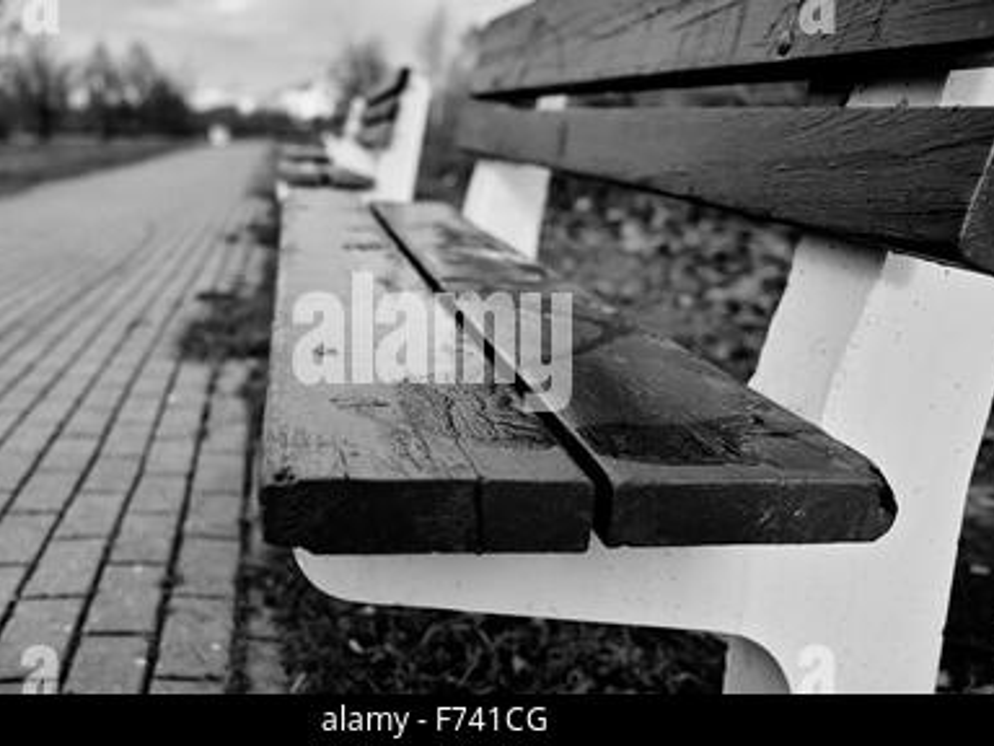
> The paving brick at 32,635 farther than the weathered wood plank at 661,418 by? Answer in a sentence.
It's 0.59 meters farther away.
> What's the depth of the bench seat at 506,454 in this frame? Tell me briefly.
About 1.05 meters.
> At what distance from the camera does the spot at pixel 53,576 appear? Tell me briefly.
1.86 meters, roughly.
> please estimate depth for the white painted bench leg at 511,198
Tell me briefly.
2.28 meters from the camera.
> Can you tell me which is farther away, the spot at pixel 930,472 or the spot at pixel 762,485? Answer in a sentence.
I think the spot at pixel 930,472.
> How far do you reckon the paving brick at 32,635 is from the weathered wood plank at 661,418? Tell me briefly.
Straight line: 0.98 meters.
> Q: distance between the white painted bench leg at 511,198 and the spot at pixel 53,576? Tell me briefly.
Somewhere around 0.99 meters.
